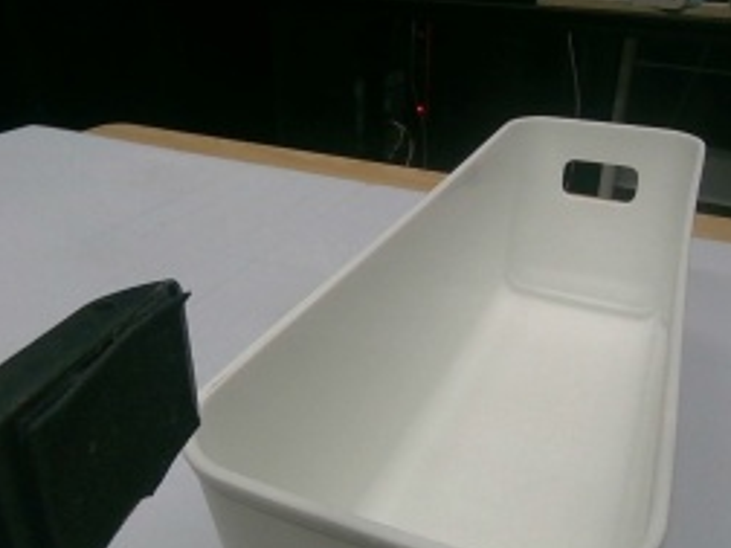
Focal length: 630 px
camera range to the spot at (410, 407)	26 cm.
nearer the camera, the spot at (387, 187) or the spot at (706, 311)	The spot at (706, 311).
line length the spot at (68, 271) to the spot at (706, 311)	38 cm.
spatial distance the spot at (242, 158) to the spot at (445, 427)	46 cm.
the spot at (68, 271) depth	41 cm.
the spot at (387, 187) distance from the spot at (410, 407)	29 cm.
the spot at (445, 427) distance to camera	26 cm.
